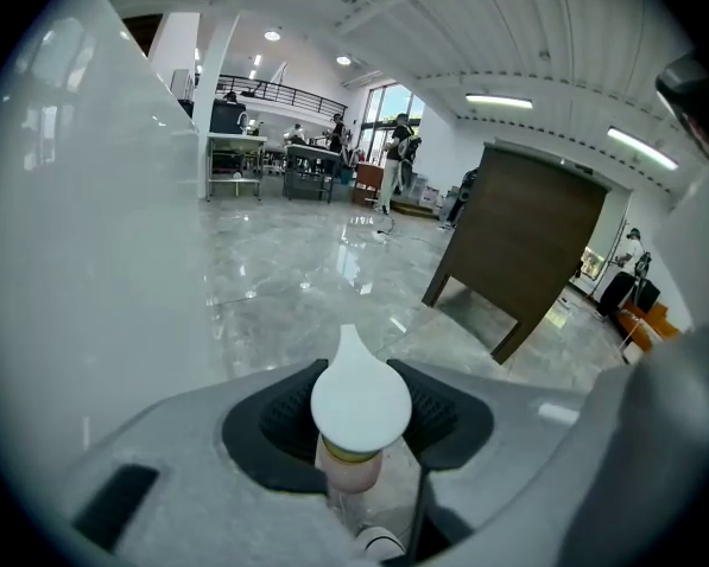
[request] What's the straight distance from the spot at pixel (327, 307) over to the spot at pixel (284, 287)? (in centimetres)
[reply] ~21 centimetres
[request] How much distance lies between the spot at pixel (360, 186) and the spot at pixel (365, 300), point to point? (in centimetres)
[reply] ~301 centimetres
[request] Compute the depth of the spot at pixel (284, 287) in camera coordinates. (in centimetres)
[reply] ~74 centimetres
